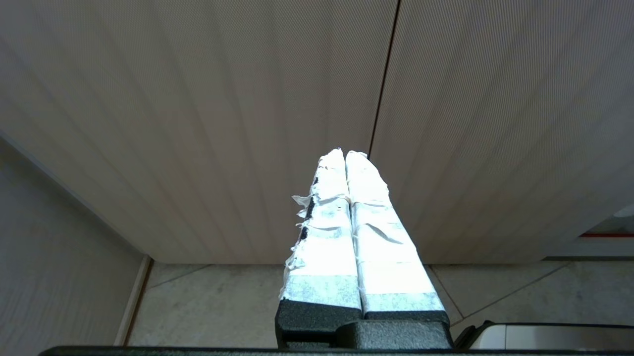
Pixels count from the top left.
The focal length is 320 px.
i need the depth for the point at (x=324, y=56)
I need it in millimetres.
274
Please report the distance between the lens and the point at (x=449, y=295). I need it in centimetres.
72.0
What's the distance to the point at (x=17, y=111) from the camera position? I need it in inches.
13.2
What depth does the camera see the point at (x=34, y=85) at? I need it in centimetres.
30.6
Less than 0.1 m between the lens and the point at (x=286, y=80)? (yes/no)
no
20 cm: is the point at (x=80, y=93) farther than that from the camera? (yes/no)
yes
